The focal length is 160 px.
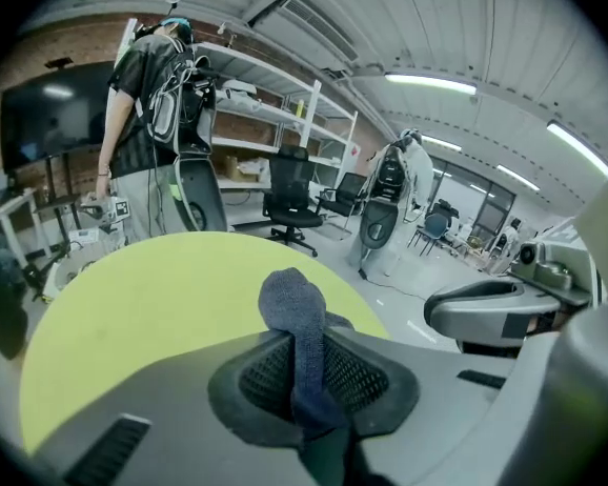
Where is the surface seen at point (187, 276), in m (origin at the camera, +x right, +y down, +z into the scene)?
(-0.225, 0.062, 0.267)

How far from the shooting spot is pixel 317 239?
2340 mm

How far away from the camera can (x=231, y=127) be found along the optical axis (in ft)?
5.938

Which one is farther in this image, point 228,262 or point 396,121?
point 396,121

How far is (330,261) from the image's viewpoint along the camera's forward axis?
6.222ft

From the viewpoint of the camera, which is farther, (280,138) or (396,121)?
(396,121)

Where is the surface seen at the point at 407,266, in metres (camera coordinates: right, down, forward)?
(1.634, 0.365, 2.230)

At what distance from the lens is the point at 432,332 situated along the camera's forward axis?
1167mm

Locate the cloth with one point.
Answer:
[292,298]

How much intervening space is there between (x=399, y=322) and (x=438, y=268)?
2051 mm

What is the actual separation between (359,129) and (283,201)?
3542 mm

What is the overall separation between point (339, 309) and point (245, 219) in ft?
6.145

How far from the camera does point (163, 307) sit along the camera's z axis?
20.2 centimetres

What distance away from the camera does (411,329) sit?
3.863ft

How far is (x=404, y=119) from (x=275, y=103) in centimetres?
385.4

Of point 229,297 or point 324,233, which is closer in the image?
point 229,297

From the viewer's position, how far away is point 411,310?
1.392 metres

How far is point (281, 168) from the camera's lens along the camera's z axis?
1.715 metres
